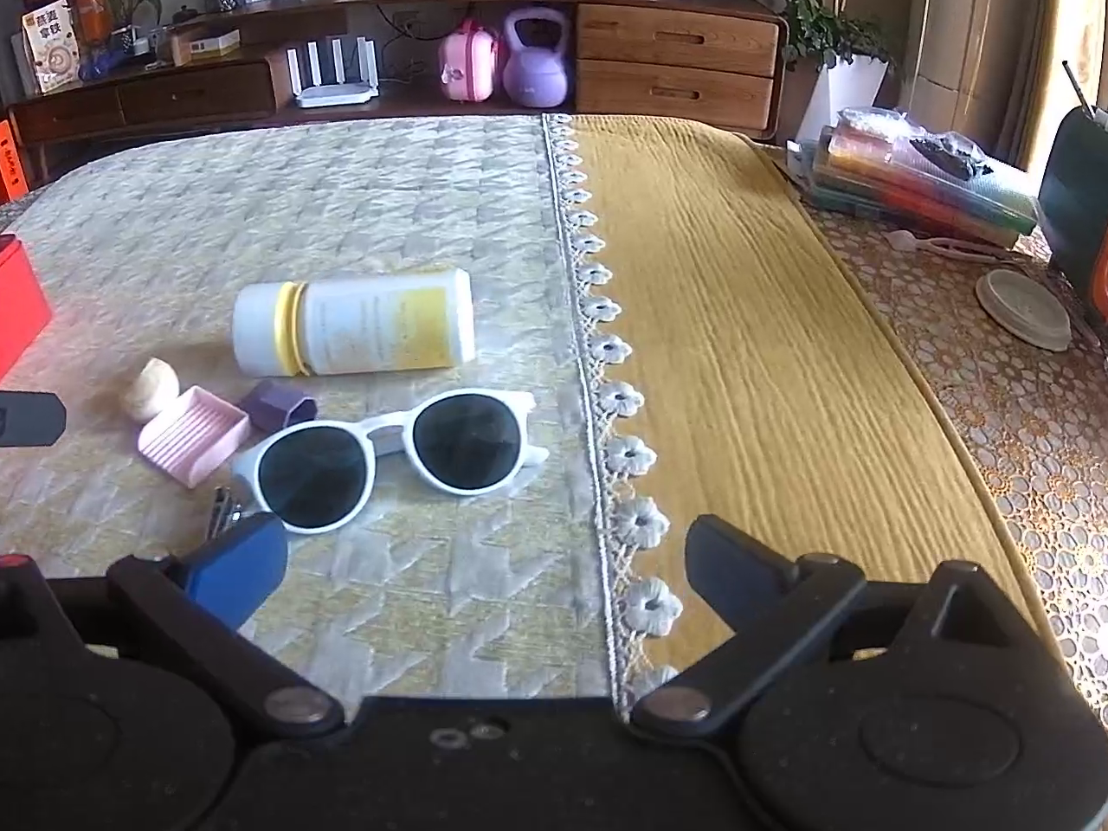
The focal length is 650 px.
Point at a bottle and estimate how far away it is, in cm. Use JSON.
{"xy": [375, 323], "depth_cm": 27.7}
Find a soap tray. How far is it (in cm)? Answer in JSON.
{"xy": [202, 428], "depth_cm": 27.4}
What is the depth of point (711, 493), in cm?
24.4
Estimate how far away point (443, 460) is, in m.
0.25
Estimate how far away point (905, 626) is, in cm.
6.4
